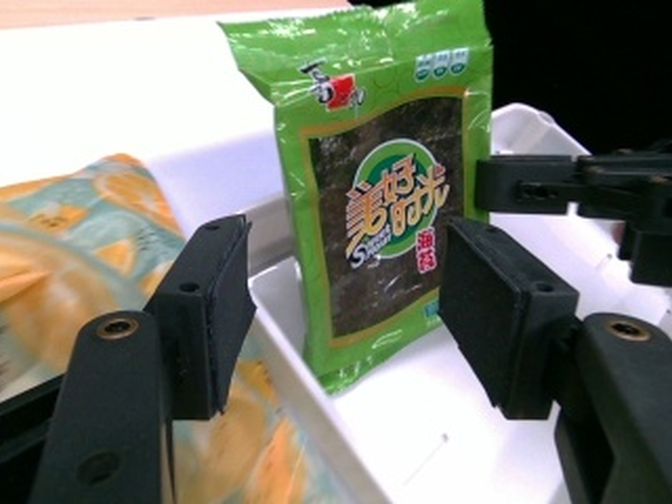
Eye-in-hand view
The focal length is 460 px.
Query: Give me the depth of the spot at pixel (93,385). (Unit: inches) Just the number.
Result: 2
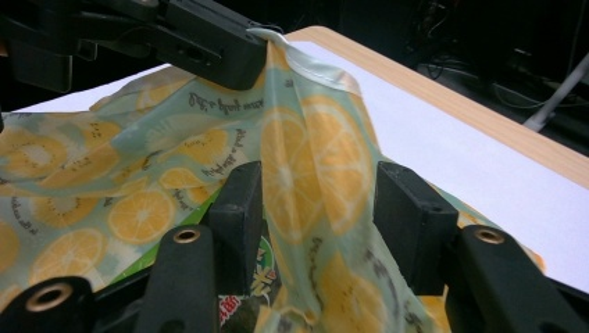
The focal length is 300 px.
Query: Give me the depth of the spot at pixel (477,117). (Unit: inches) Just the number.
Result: 16
